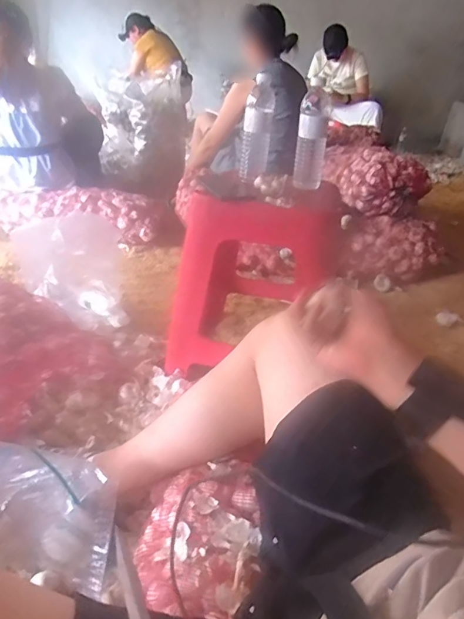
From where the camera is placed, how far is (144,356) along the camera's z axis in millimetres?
1110

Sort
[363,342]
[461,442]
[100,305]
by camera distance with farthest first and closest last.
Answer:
1. [100,305]
2. [363,342]
3. [461,442]

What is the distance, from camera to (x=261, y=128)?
959 mm

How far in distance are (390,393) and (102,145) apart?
2.302m

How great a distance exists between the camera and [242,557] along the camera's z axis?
57.1 cm

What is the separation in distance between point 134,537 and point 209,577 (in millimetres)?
243

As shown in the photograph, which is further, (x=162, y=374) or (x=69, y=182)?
(x=69, y=182)

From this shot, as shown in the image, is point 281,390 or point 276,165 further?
point 276,165

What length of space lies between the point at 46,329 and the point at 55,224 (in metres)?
0.259

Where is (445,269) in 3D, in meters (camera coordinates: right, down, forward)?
(0.843, -0.157, 1.759)

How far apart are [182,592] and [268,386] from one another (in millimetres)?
280

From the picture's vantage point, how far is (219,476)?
68.0 cm

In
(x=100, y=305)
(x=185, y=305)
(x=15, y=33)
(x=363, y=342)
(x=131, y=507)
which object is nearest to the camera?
(x=363, y=342)

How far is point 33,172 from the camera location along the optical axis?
193.5 cm

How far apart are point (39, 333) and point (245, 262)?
0.856 metres

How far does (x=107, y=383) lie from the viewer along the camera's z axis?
1.006m

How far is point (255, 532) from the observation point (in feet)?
1.977

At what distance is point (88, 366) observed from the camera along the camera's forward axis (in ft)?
3.407

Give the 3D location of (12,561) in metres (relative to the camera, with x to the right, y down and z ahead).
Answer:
(-0.333, 0.382, 0.673)

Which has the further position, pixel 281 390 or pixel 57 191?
pixel 57 191

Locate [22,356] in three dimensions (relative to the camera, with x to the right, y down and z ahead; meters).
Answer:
(-0.477, 0.106, 1.015)

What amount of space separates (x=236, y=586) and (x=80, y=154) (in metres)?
2.159

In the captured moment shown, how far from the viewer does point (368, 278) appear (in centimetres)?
176.1
